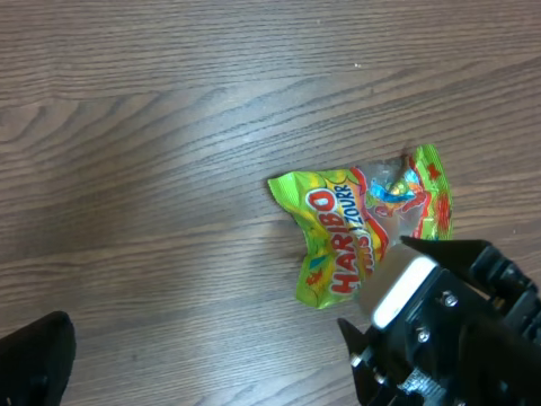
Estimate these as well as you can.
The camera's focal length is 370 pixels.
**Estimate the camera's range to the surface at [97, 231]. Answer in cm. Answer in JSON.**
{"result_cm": 30.9}

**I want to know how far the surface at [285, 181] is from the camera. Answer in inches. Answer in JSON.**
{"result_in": 12.3}

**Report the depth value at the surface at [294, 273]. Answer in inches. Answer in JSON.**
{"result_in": 13.9}

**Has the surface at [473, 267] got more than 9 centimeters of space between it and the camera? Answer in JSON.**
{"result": true}

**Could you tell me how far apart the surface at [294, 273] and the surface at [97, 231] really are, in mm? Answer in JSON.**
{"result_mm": 182}

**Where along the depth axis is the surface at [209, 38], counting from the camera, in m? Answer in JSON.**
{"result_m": 0.310}

